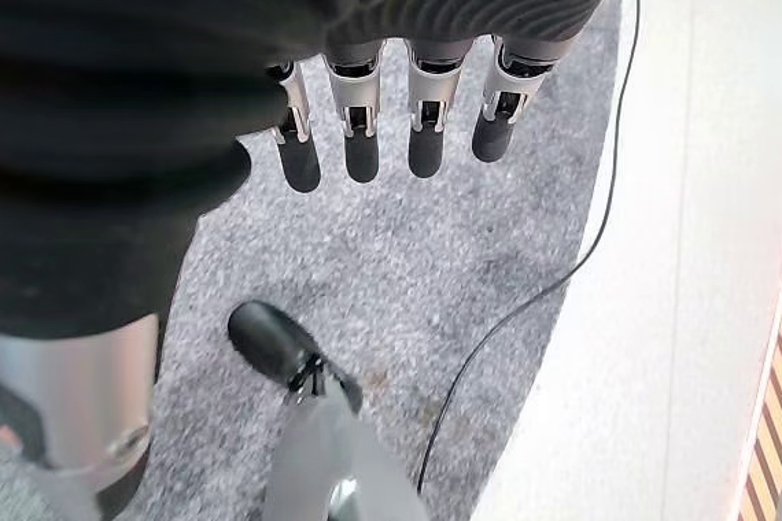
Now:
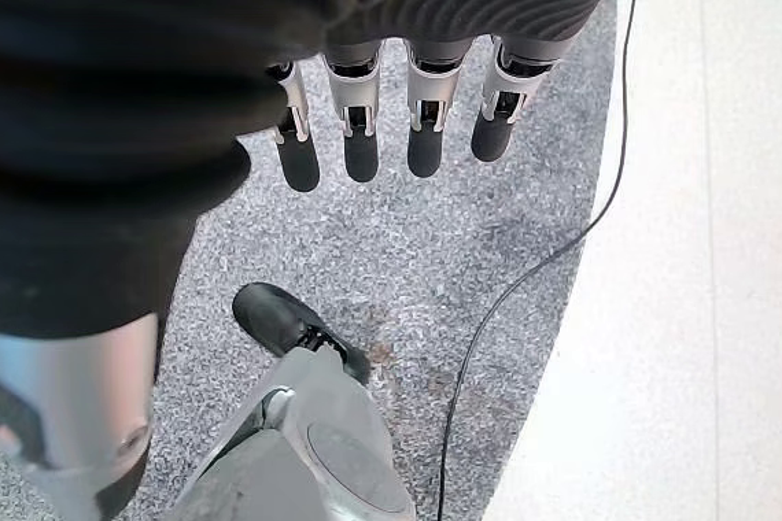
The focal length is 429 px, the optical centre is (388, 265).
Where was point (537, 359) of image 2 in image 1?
[518, 392]
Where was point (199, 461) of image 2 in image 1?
[181, 485]
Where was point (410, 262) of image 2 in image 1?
[409, 290]
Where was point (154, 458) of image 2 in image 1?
hidden
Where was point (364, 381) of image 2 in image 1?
[355, 408]
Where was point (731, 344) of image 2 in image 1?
[684, 385]
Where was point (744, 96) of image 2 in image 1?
[716, 156]
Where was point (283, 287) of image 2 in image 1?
[281, 307]
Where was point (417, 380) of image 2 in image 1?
[407, 408]
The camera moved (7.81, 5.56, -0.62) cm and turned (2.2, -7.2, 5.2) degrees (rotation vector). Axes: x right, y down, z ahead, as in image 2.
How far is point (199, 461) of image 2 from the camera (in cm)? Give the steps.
In image 1: (181, 485)
Lens distortion: small
Corrected for the turn = (181, 485) rotated by (-2.2, 7.2, -5.2) degrees = (261, 510)
Disparity in x = 261 - 199 = 62 px
Pixels from centre = 261 - 388 = -127 px
Depth = (focal length × move right - pixels from centre × move ahead) / disparity = (429 × 7.81 - (-127) × (-0.62)) / 62 = (3350.49 - 78.74) / 62 = 3271.75 / 62 = 52.8 cm
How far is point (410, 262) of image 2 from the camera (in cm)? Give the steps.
In image 1: (409, 290)
Lens distortion: small
Corrected for the turn = (409, 290) rotated by (-2.2, 7.2, -5.2) degrees = (467, 303)
Disparity in x = 467 - 410 = 57 px
Pixels from centre = 467 - 388 = 79 px
Depth = (focal length × move right - pixels from centre × move ahead) / disparity = (429 × 7.81 - 79 × (-0.62)) / 57 = (3350.49 - (-48.98)) / 57 = 3399.47 / 57 = 59.6 cm
